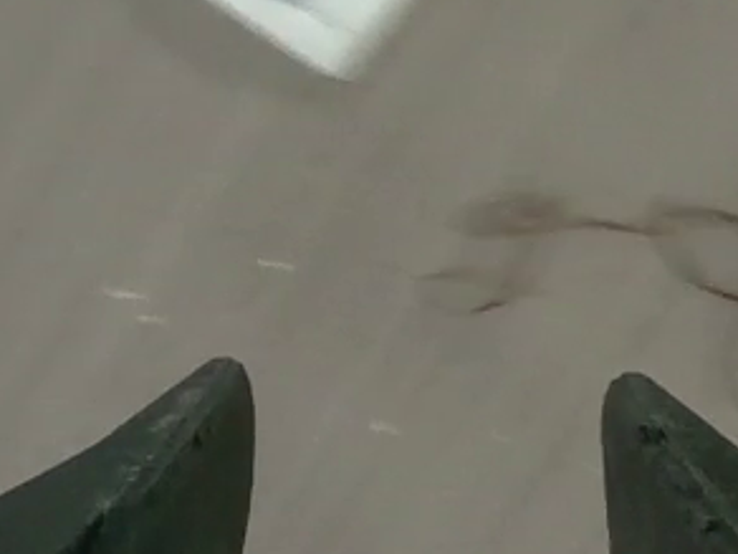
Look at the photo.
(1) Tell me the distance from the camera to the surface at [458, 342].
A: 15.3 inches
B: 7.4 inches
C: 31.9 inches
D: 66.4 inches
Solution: A
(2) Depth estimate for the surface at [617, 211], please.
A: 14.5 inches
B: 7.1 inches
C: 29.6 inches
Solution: A
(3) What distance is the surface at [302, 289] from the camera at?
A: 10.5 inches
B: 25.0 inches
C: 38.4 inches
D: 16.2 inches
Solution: D
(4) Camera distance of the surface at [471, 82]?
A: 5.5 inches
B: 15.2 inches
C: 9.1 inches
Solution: B
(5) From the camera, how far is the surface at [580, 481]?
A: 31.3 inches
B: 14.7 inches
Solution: B
